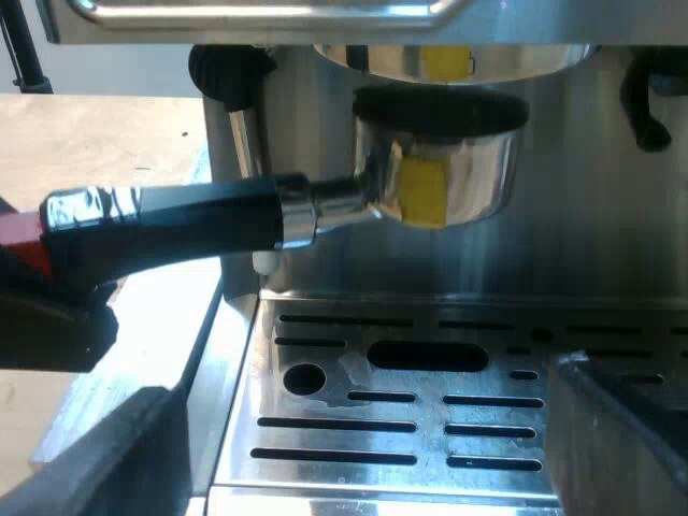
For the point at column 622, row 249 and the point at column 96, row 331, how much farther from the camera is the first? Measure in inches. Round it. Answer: The range offset of the point at column 622, row 249 beyond the point at column 96, row 331 is 4 inches.
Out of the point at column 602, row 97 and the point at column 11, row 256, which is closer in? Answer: Between the point at column 602, row 97 and the point at column 11, row 256, the one closer to the camera is the point at column 11, row 256.
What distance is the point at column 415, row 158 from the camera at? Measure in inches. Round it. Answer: Relative to the camera, the point at column 415, row 158 sits at a depth of 9 inches.
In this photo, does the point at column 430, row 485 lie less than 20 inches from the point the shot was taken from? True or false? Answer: True
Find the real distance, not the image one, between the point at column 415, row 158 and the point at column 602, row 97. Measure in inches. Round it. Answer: The straight-line distance between the point at column 415, row 158 and the point at column 602, row 97 is 4 inches.
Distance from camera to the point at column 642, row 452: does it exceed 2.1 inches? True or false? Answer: True
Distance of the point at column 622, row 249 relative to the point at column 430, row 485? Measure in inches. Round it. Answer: The vector from the point at column 430, row 485 to the point at column 622, row 249 has a length of 6 inches.
